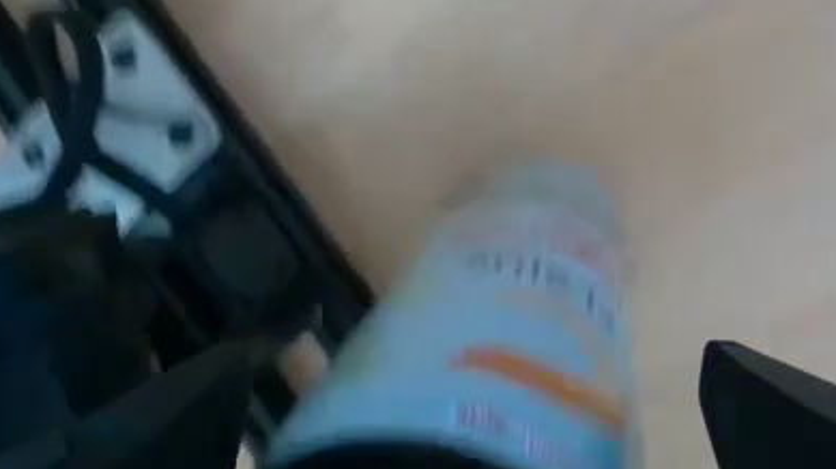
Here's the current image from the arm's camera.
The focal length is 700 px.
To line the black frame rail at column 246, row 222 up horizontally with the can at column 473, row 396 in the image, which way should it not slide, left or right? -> Left
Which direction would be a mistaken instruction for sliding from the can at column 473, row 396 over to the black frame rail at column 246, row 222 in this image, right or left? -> Right
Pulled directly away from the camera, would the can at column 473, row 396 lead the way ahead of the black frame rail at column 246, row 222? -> No
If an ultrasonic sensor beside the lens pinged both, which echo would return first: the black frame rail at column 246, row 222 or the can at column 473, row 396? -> The can
